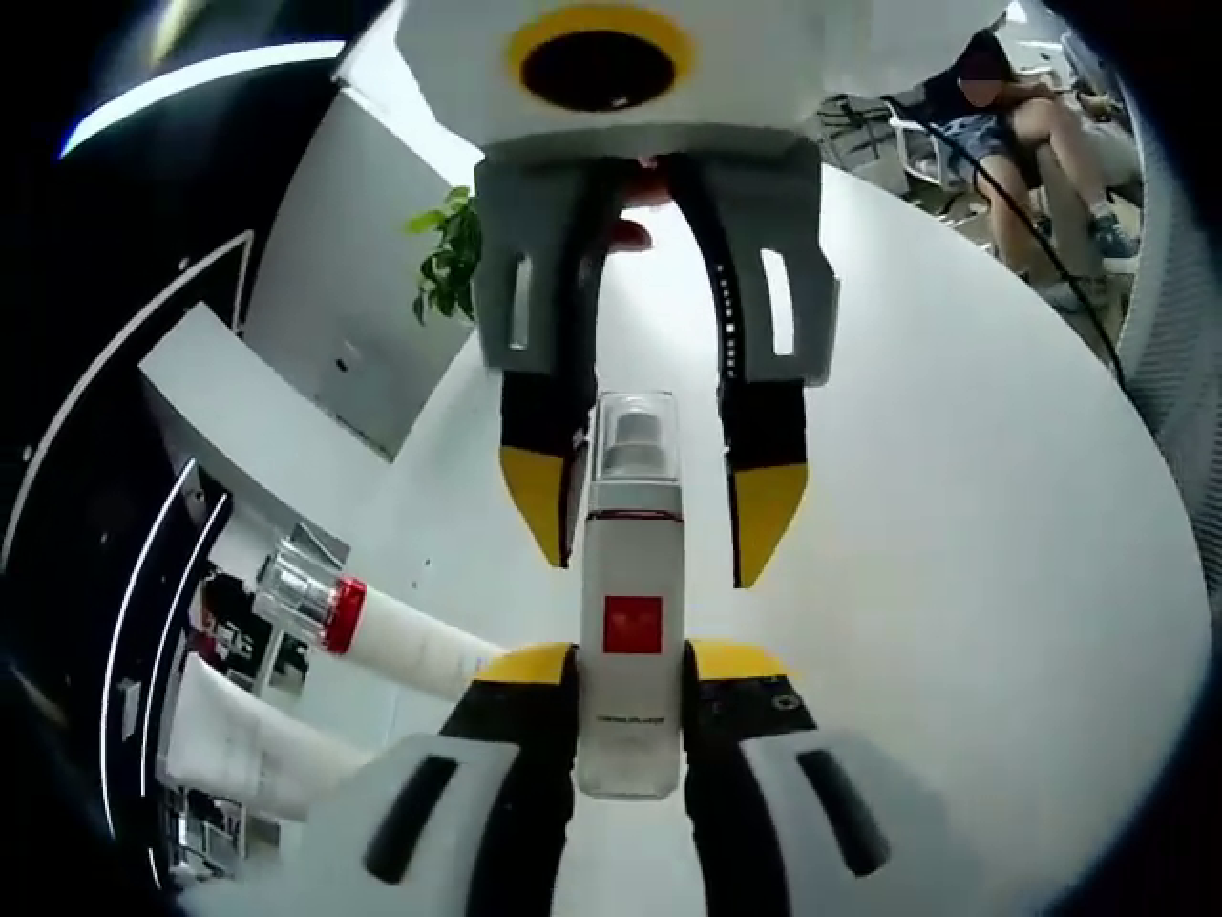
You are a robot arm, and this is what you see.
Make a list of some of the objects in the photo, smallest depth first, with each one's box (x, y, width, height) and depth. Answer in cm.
white bottle with red collar: [577, 394, 107, 405], 9.3 cm
white cosmetic tube: [254, 535, 250, 166], 13.1 cm
green potted plant: [405, 185, 76, 138], 72.5 cm

